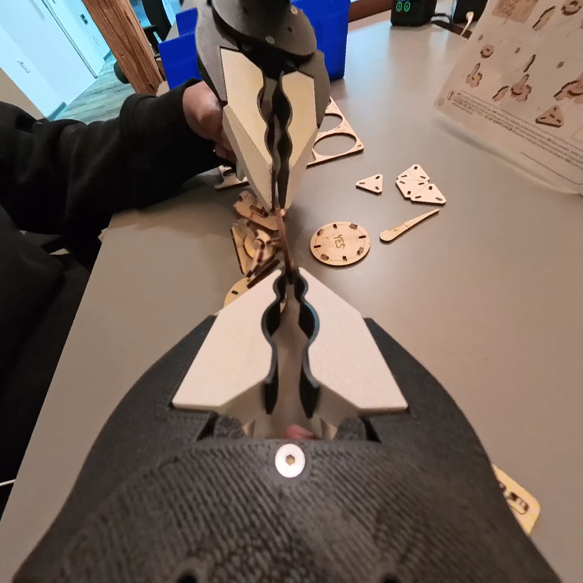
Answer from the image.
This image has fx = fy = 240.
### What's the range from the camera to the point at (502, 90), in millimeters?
231 mm.

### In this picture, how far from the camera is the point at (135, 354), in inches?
7.9 in.

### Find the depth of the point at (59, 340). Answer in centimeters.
22.9 cm.

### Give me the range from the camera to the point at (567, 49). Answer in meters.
0.190 m.

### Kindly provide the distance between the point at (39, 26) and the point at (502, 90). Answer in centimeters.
536.8 cm.

